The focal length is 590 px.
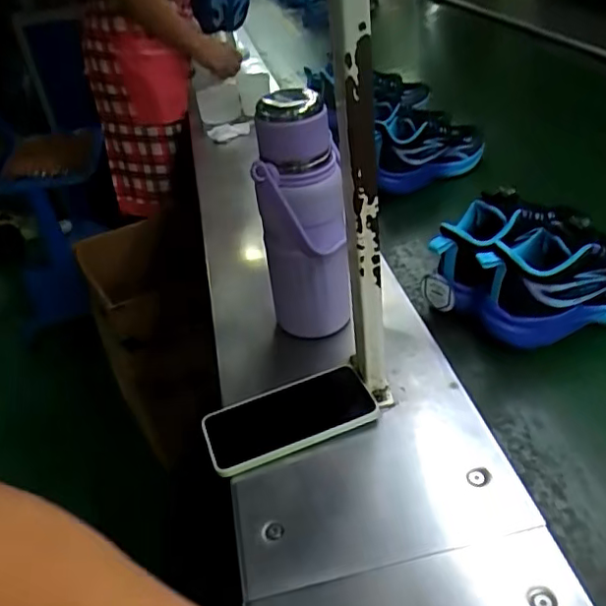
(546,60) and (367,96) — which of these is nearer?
(367,96)

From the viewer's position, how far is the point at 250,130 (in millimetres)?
1239

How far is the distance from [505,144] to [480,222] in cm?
39.0

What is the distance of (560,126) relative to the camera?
1076 millimetres

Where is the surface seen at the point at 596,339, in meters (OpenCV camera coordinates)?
(0.324, 0.041, 0.648)

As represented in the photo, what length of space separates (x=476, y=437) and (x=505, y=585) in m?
0.138

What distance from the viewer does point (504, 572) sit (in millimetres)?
431

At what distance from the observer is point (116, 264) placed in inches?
45.54

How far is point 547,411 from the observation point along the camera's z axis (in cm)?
58.0

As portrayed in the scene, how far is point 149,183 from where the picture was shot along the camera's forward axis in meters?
1.365

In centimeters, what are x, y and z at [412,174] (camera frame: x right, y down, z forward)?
(18.3, -21.5, 98.2)

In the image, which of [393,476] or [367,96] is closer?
[367,96]

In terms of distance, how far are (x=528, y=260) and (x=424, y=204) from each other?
0.354m

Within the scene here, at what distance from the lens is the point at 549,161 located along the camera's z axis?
1.101 metres

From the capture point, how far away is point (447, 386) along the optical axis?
59.1cm

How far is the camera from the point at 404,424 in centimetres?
56.4

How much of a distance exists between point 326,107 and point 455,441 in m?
0.335

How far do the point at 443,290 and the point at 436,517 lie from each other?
29.7cm

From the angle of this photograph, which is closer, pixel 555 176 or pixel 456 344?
pixel 456 344

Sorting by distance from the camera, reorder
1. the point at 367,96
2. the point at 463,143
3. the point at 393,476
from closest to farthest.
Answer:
the point at 367,96
the point at 393,476
the point at 463,143

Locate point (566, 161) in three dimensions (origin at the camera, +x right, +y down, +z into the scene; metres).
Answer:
(0.498, -0.267, 1.112)

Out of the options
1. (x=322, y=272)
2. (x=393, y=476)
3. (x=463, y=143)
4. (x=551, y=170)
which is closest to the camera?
(x=393, y=476)

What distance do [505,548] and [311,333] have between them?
1.012ft
